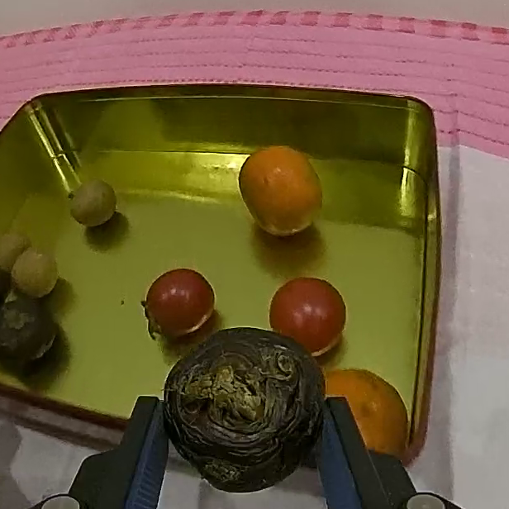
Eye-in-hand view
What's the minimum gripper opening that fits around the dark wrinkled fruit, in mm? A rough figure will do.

38 mm

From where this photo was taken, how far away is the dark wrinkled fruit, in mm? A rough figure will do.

107 mm

